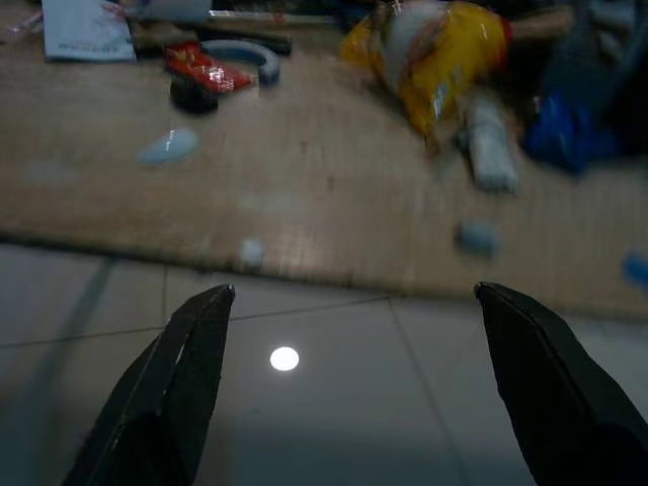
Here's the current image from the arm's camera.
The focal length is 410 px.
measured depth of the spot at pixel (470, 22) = 0.257 meters.
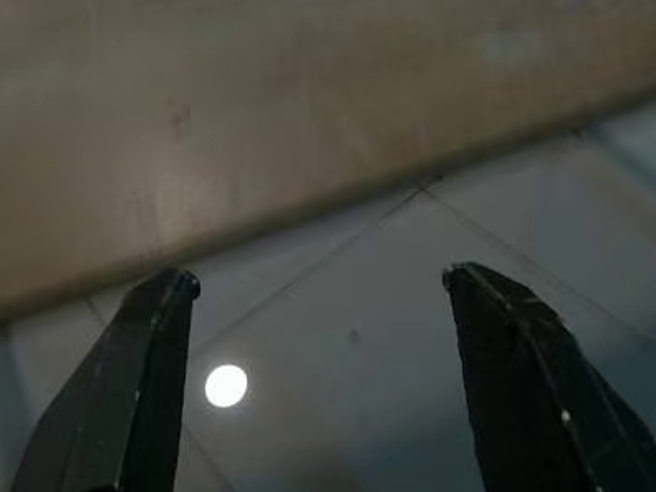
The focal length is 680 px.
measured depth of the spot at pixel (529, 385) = 0.085 meters.
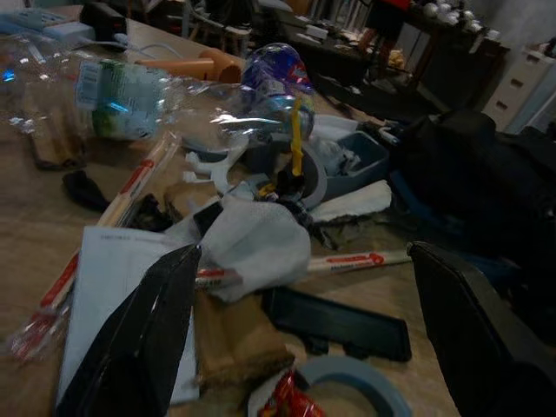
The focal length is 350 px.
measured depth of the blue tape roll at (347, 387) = 0.181 meters.
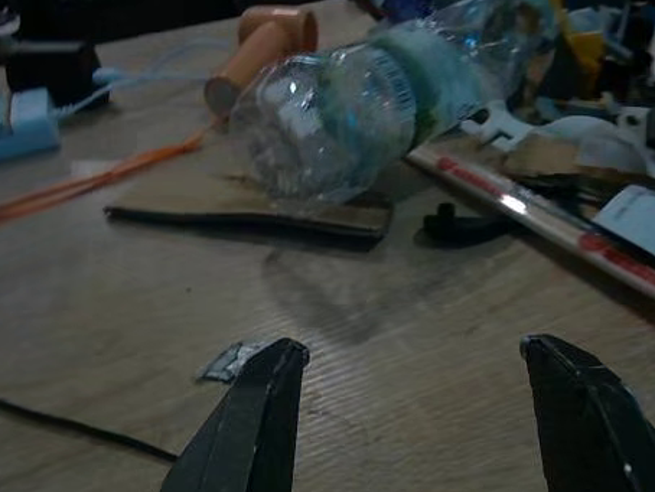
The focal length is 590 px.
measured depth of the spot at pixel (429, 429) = 0.182 meters.
